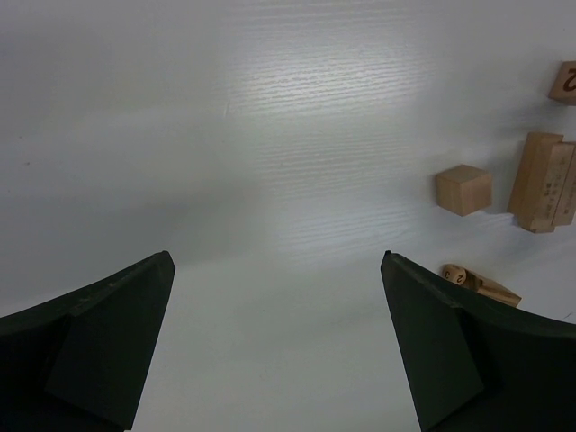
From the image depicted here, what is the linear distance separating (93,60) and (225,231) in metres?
0.135

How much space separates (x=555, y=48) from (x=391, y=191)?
0.179 metres

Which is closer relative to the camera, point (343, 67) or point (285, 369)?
point (343, 67)

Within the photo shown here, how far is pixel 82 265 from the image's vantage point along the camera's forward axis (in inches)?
9.45

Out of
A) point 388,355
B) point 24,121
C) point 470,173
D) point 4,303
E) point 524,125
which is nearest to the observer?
point 24,121

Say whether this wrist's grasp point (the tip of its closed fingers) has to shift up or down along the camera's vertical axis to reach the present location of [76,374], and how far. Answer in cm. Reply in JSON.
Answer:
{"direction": "down", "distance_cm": 1.9}

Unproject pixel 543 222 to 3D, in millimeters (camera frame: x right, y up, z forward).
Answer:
(225, -6, 312)

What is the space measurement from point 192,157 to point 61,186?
8.2cm

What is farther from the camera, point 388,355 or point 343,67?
point 388,355

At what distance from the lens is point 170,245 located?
0.828 ft

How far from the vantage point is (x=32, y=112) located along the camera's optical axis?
203 millimetres

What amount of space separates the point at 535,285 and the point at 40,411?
44.5cm

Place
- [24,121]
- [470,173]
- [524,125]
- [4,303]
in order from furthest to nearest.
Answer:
1. [524,125]
2. [470,173]
3. [4,303]
4. [24,121]

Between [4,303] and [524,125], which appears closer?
[4,303]

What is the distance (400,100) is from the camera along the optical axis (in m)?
0.264

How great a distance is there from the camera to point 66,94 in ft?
0.672

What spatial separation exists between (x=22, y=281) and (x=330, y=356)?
0.833 feet

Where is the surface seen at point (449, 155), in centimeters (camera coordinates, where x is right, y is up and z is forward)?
(13.2, 5.1, 29.3)

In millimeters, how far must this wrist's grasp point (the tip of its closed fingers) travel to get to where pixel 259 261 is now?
130

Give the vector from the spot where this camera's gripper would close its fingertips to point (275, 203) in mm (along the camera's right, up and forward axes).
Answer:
(-5, 28, 115)

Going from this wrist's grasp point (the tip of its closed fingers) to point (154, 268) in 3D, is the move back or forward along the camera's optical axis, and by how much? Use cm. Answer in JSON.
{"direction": "back", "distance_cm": 2.0}

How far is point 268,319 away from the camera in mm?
297

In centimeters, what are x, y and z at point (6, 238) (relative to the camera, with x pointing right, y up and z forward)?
(-18.1, -1.4, 22.2)

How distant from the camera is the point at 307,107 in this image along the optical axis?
0.247 metres

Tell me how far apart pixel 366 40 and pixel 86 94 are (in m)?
0.184

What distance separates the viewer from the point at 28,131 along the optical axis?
0.206 metres

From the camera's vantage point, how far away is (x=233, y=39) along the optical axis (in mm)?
219
